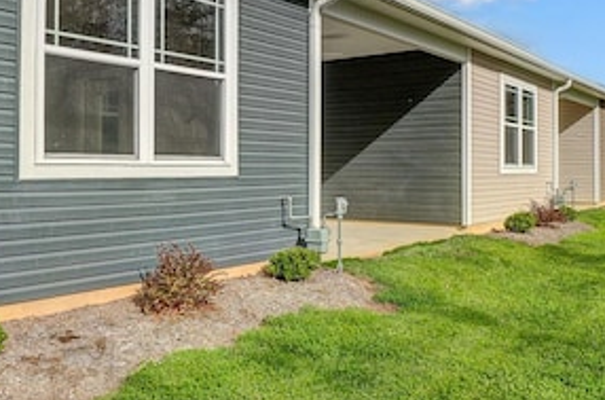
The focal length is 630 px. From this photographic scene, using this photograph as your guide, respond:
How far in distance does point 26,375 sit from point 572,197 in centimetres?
1351

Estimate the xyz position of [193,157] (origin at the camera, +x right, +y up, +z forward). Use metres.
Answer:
(-0.91, 0.37, 5.43)

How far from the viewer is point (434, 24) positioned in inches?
324

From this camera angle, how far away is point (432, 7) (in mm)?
7924

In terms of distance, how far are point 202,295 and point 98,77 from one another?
1761 millimetres

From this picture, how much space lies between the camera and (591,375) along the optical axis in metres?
3.62

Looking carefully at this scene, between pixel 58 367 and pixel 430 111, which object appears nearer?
pixel 58 367

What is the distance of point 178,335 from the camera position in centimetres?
426

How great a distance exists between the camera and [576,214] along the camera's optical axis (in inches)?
492

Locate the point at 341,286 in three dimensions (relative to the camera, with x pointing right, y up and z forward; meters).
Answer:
(0.37, -0.77, 5.73)

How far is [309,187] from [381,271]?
1153 mm

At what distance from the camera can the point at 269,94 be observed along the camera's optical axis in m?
6.11

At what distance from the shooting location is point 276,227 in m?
6.28

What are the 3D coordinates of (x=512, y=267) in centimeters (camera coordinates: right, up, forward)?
(238, -75, 701)

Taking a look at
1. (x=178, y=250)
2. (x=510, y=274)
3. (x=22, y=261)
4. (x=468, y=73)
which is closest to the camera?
(x=22, y=261)

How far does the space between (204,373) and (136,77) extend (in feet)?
7.88

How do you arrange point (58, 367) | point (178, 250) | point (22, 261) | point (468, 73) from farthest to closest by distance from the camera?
point (468, 73), point (178, 250), point (22, 261), point (58, 367)

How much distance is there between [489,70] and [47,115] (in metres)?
7.75

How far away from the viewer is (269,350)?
4.08 metres

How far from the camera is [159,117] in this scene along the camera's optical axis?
5.13 m

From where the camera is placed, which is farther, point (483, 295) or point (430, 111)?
point (430, 111)

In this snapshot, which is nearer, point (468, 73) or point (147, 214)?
point (147, 214)

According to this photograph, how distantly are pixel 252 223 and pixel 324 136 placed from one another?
5.14 meters
